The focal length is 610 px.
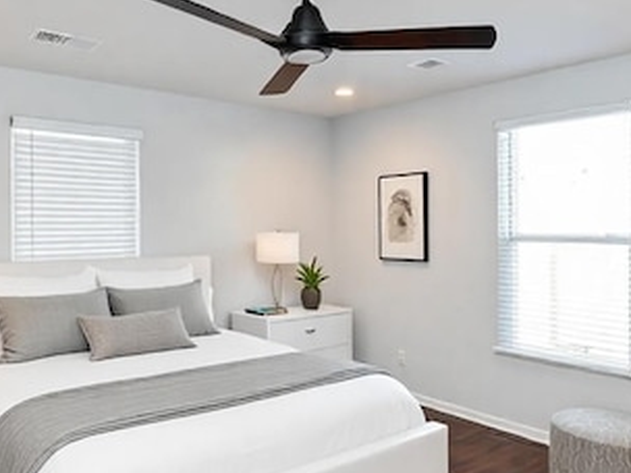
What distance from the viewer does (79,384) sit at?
267 cm

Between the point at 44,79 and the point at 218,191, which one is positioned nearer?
the point at 44,79

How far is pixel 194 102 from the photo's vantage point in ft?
15.5

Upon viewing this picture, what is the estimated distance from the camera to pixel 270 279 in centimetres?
526

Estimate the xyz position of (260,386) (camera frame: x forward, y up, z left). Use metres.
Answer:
(2.73, -0.68, 0.26)

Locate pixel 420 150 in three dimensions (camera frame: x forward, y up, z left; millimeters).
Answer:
(4955, 670, -802)

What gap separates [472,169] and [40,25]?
9.99 feet

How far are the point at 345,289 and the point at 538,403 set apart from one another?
76.5 inches

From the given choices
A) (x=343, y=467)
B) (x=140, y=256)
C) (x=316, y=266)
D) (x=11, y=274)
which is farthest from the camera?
(x=316, y=266)

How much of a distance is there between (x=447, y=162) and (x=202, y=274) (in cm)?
204

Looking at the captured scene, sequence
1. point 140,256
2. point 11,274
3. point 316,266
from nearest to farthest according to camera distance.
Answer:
point 11,274 → point 140,256 → point 316,266

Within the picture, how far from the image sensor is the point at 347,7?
9.57 feet

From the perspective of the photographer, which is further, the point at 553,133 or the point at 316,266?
the point at 316,266

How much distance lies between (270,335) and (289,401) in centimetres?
204

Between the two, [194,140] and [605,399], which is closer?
[605,399]

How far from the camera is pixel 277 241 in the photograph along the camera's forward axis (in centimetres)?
485

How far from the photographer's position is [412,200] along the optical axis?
4.98m

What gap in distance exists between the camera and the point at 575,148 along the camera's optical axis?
162 inches

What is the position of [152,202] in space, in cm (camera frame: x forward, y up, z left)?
(448, 25, 123)

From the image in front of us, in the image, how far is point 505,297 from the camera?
4.44 metres

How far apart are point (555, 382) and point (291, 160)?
2.72 metres

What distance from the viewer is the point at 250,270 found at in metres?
5.11

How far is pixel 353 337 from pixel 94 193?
2.59 meters
